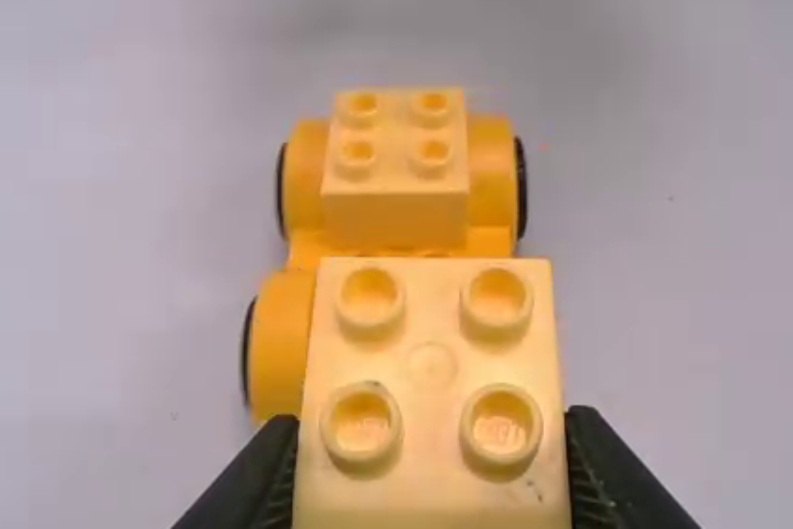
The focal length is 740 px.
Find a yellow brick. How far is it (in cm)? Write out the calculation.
Location: (394, 175)
Edges: (325, 168), (467, 168)
Size in the image = 467 - 325 = 142 px
Actual size: about 3.1 cm
Distance = focal length * actual size / size in the image = 740 * 3.1 / 142 = 16.2 cm
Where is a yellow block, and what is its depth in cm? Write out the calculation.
Location: (432, 526)
Edges: (300, 443), (563, 443)
Size in the image = 563 - 300 = 263 px
Actual size: about 3.0 cm
Distance = focal length * actual size / size in the image = 740 * 3.0 / 263 = 8.4 cm
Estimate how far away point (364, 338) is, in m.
0.09
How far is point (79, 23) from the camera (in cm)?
27.0
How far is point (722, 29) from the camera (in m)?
0.26
